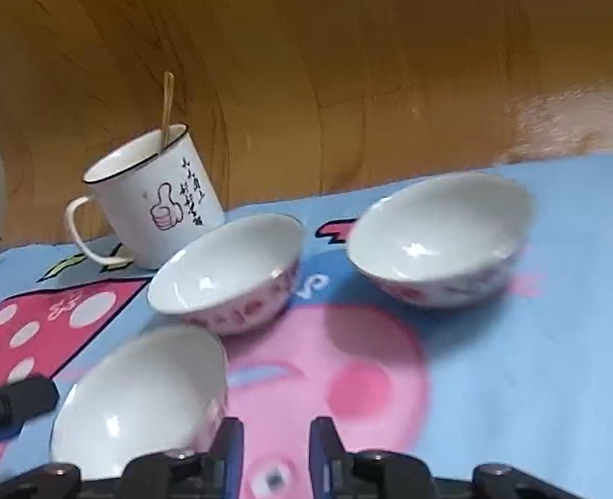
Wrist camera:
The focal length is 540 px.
> What is the depth value of the point at (520, 483)? Round it.
Roughly 8 cm.
> The point at (443, 345): more than 10 cm from the lens or not? True or false?
True.
> How far are the point at (64, 119) and the point at (443, 345) from each other? Round it.
Roughly 47 cm.
> the point at (200, 146) further than 40 cm from cam
True or false?
True.
> Kindly provide the distance between the point at (367, 55) and the point at (547, 351). Round it.
Roughly 28 cm.
> Which one is less deep in the scene, the point at (367, 55) or the point at (547, 351)?
The point at (547, 351).
> What is the Euclidean distance between the point at (520, 483) and the point at (200, 146)? Round it.
Roughly 45 cm.
